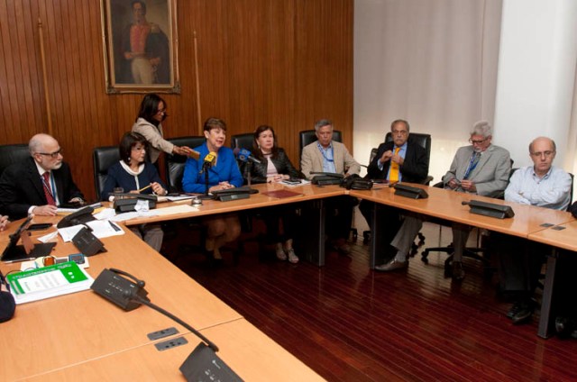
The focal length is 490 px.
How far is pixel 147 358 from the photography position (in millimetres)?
1401

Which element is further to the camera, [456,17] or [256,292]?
[456,17]

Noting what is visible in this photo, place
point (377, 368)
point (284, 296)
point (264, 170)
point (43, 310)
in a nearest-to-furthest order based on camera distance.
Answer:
point (43, 310), point (377, 368), point (284, 296), point (264, 170)

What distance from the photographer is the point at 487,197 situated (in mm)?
3596

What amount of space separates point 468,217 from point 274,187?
5.20ft

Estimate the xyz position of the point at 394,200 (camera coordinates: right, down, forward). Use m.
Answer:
(0.78, 0.07, 3.56)

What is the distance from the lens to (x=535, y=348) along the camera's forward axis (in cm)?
277

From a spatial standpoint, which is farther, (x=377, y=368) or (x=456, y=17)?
(x=456, y=17)

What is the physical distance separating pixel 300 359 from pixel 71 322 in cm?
139

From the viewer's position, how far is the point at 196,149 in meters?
4.05

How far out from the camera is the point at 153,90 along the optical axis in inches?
197

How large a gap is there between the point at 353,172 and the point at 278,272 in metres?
1.31

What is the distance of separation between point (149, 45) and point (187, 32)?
494mm

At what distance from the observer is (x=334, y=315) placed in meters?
3.21

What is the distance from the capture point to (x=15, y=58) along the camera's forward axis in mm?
4285

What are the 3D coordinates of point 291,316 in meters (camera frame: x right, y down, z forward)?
(0.02, 0.83, 3.20)

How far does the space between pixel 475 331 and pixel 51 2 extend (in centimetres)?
441

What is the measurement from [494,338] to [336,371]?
1040 mm

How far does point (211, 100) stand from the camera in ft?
17.9

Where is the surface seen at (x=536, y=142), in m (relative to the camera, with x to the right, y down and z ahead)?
(1.67, -0.32, 3.26)

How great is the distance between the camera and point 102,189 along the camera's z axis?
377 cm

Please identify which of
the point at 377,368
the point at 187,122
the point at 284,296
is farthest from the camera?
the point at 187,122

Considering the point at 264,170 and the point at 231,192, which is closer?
the point at 231,192
